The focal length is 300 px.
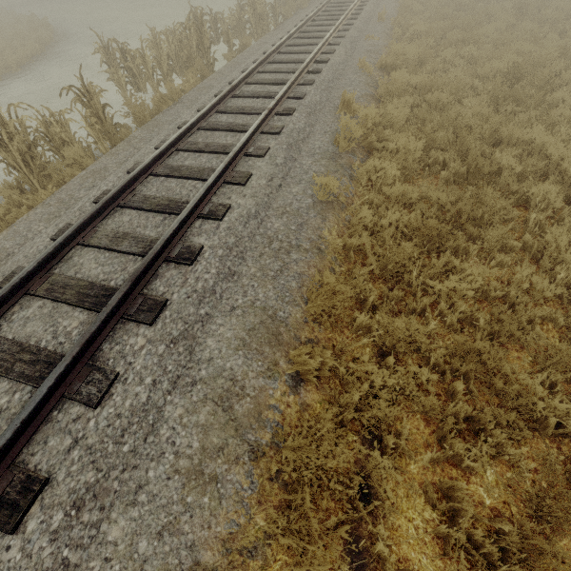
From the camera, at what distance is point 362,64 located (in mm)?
9137

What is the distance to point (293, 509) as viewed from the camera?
2.76m

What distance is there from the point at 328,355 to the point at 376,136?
17.7 feet

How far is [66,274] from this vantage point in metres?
4.24

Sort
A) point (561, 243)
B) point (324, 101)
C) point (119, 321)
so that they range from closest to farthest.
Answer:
1. point (119, 321)
2. point (561, 243)
3. point (324, 101)

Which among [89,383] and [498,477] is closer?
[498,477]

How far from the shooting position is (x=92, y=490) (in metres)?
2.59

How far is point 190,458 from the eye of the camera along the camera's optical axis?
2780 millimetres

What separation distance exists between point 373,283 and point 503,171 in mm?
3740

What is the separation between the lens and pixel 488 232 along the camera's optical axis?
481 centimetres

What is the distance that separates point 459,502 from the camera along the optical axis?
105 inches

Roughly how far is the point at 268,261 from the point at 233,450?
242cm

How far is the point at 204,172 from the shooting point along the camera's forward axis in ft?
18.5

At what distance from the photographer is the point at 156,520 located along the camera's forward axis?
250 cm

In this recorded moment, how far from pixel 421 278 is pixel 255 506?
3.20 m

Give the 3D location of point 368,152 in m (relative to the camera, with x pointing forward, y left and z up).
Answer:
(6.78, -1.85, 2.95)

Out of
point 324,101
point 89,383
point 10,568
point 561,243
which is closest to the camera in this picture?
point 10,568

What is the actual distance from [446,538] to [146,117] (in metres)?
10.2

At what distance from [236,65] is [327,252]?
31.9 feet

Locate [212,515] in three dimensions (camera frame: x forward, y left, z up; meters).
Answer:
(2.52, 0.61, -1.91)

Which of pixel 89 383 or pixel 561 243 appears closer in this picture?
pixel 89 383

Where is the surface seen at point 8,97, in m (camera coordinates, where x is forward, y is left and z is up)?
(12.44, 11.44, 7.75)
